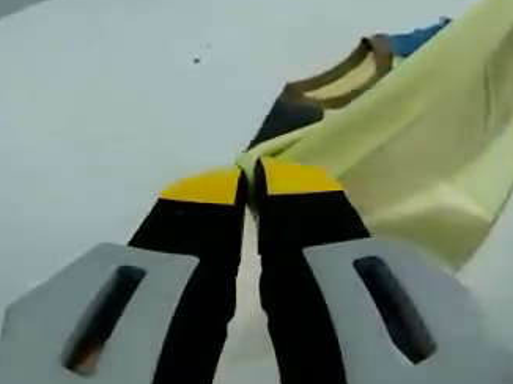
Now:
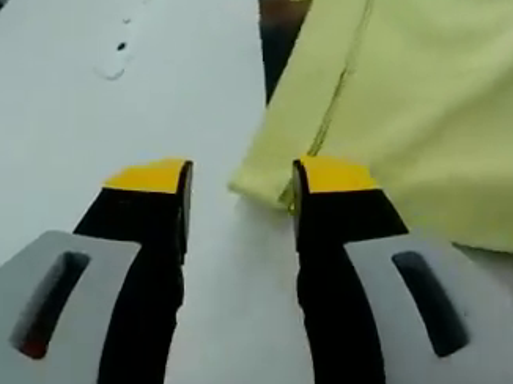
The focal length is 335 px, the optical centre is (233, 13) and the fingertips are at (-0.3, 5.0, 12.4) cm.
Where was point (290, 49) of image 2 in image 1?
[289, 130]
